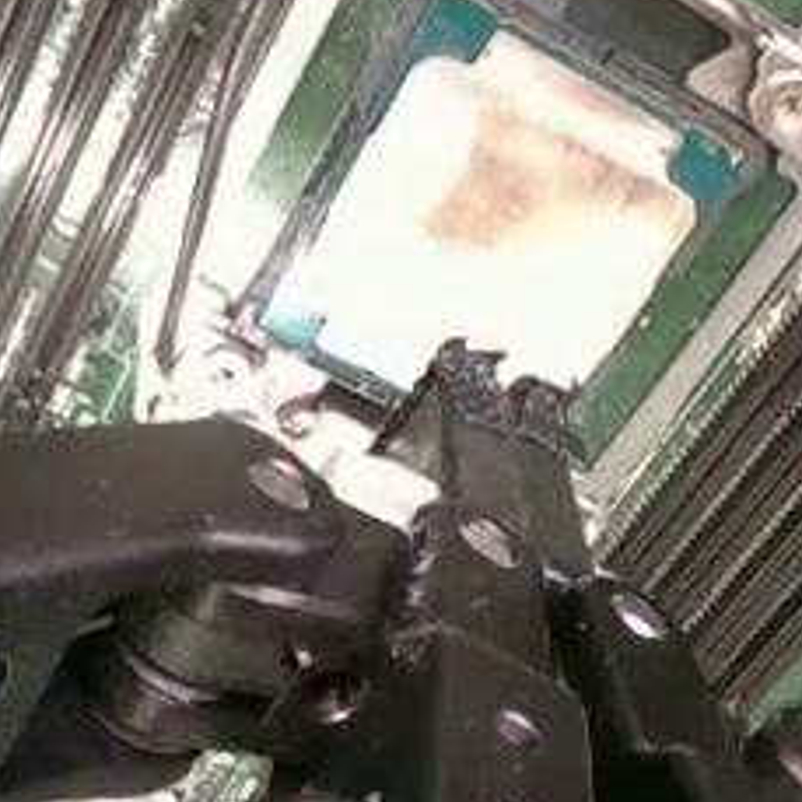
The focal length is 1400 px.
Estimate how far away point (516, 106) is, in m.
0.17
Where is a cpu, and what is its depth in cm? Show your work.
Pixel: (492, 215)
Edge pixels: (399, 388), (592, 83)
Apparent span = sqrt((592 - 399)^2 + (388 - 83)^2) = 361 px
True span: about 4.8 cm
Distance = focal length * true span / apparent span = 1400 * 4.8 / 361 = 18.6 cm
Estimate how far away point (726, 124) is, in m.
0.18
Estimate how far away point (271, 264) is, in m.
0.19
